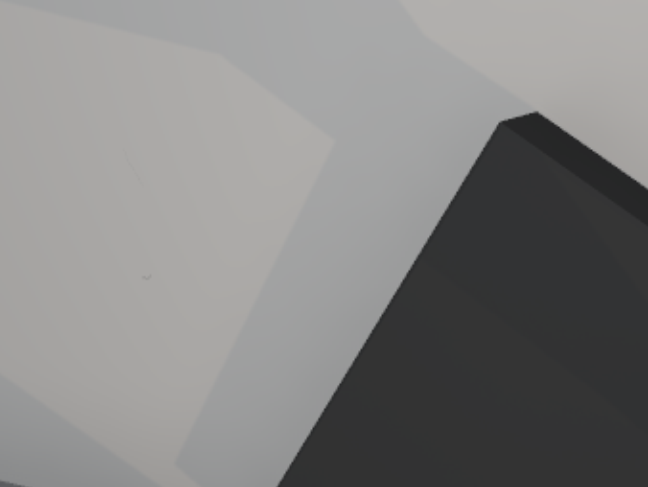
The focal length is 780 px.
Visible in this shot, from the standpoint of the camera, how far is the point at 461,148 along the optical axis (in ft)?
0.459

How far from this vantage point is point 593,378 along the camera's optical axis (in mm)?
114

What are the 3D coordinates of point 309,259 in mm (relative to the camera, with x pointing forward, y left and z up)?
(162, 3, -4)

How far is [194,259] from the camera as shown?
17.7 centimetres

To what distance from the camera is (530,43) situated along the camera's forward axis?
130mm

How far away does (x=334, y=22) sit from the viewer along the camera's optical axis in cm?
14.7

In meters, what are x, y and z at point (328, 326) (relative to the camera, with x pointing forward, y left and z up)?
(0.163, -0.001, -0.018)

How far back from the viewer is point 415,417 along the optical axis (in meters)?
0.131

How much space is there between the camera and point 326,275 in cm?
16.1

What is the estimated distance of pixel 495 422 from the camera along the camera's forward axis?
0.124 m

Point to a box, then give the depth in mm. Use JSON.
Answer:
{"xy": [556, 459], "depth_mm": 120}
